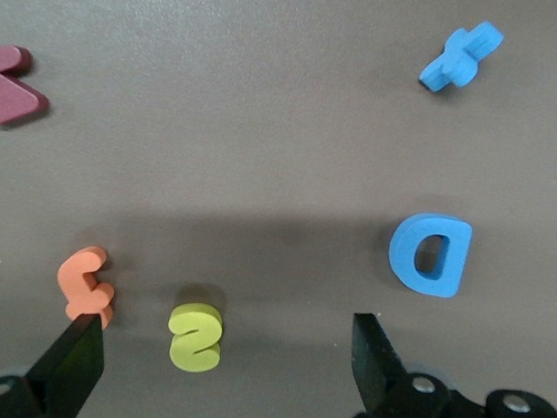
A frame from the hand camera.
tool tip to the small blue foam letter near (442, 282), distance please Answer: around 0.084 m
